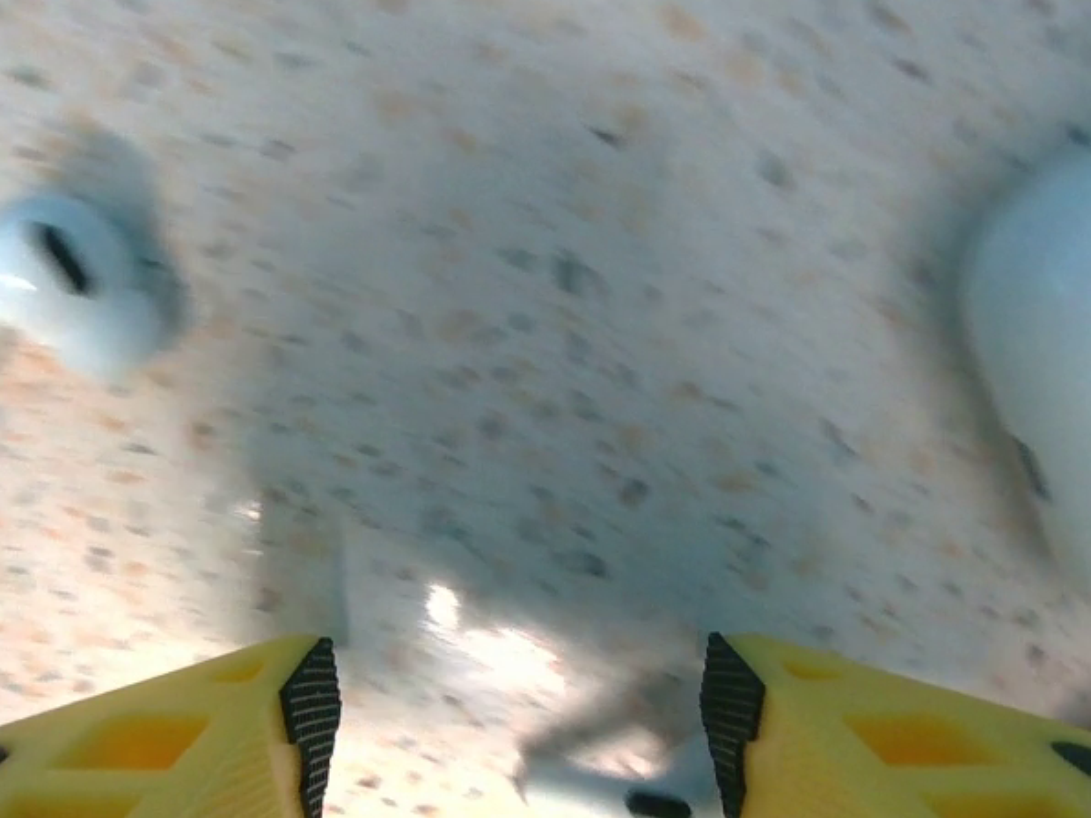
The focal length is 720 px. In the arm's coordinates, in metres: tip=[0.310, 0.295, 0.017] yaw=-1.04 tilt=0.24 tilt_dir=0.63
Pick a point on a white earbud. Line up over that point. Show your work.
White earbud: pixel (681, 796)
Going straight down, the gripper lands at: (519, 644)
Gap right in the image ≈ 0.023 m
Gap up in the image ≈ -0.025 m
Image right, in the arm's axes = (cos(yaw), sin(yaw)) = (cos(-1.04), sin(-1.04)) = (0.506, -0.862)
Image up, in the arm's axes = (-sin(yaw), cos(yaw)) = (0.862, 0.506)
Move = gap right × image right + gap up × image up = 0.023 × (0.506, -0.862) + (-0.025) × (0.862, 0.506) = (-0.010, -0.032) m
Goal = tip + move = (0.310, 0.295) + (-0.010, -0.032) = (0.300, 0.263) m
Distance to move = √((-0.010)² + (-0.032)²) = 0.034 m
Lined up before the move (within 0.02 m)? 0.034 ≥ 0.02, so no
